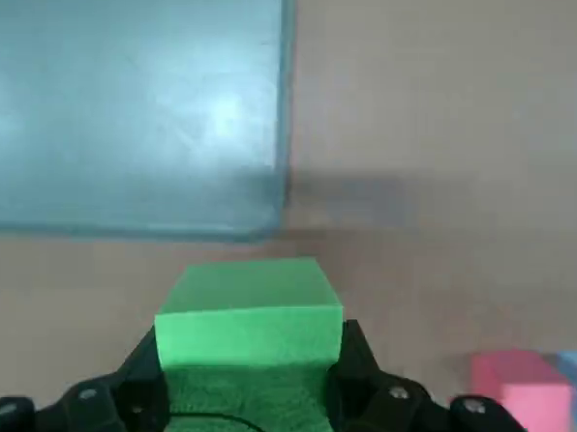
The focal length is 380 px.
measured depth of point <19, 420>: 3.4 in
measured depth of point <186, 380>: 4.3 in
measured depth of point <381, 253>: 14.6 in
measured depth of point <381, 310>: 15.0 in
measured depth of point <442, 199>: 14.2 in
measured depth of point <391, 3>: 12.8 in
